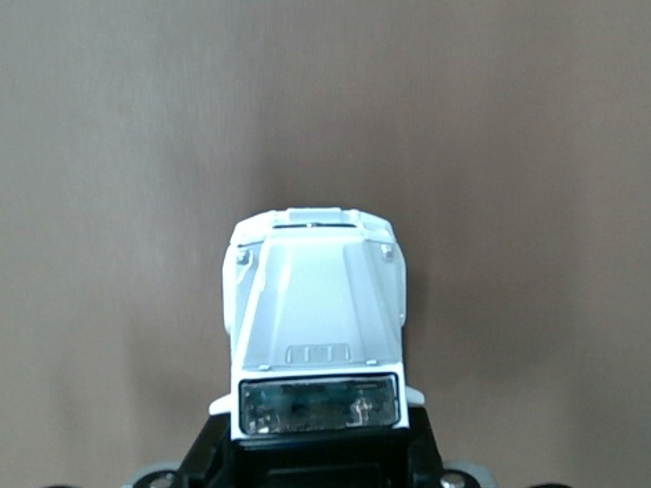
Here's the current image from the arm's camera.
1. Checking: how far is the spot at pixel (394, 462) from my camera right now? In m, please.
0.131 metres
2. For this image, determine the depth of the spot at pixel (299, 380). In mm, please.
134 millimetres
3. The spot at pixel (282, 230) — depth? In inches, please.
5.5 inches
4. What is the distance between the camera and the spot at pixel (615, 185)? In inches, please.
6.9 inches
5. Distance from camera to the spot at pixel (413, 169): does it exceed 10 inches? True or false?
false
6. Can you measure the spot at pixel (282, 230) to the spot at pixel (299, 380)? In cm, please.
3.8 centimetres
